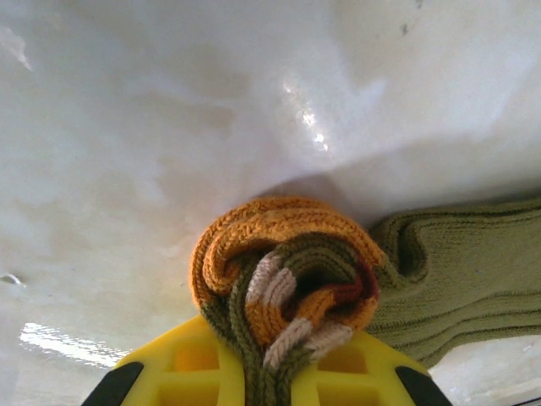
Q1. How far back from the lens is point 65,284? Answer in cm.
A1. 8.4 cm.

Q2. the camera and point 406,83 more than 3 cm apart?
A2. Yes.

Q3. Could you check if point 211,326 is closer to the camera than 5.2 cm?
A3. No.

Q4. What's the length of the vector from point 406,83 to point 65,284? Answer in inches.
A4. 3.7 in.

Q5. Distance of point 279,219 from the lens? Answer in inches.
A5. 3.0 in.

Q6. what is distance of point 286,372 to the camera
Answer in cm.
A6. 6.2 cm.

